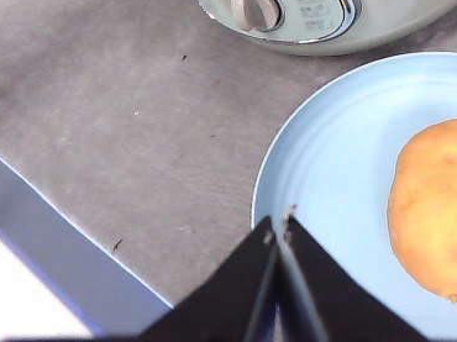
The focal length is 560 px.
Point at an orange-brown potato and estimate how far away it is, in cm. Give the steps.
Pixel: (448, 205)
Edges: (448, 121), (448, 298)
Size in pixels = 298 - 121 = 177 px
Real size ~ 9.0 cm
Distance from the camera = focal length * real size / size in pixels = 560 * 9.0 / 177 = 28.5 cm
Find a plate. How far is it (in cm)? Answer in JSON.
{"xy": [327, 164], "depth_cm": 36.3}
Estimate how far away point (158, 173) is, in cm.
41.1
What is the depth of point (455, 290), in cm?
27.3
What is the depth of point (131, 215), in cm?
40.1
